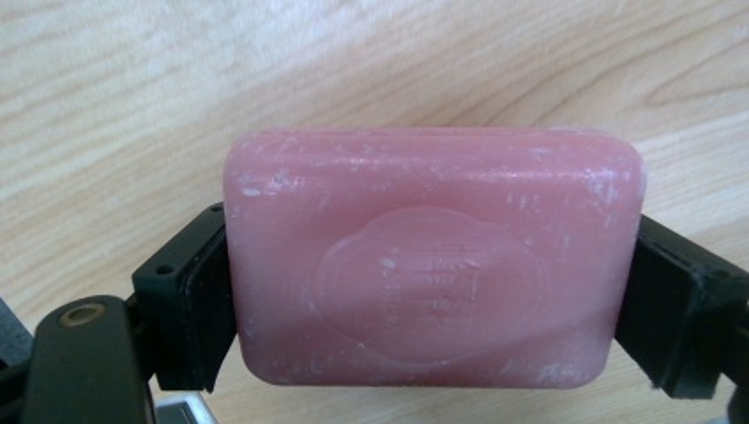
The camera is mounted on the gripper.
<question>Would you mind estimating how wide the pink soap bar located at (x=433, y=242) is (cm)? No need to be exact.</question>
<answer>5 centimeters.</answer>
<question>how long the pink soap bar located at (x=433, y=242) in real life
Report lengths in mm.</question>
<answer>72 millimeters.</answer>
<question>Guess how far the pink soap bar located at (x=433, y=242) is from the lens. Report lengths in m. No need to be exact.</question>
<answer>0.07 meters.</answer>
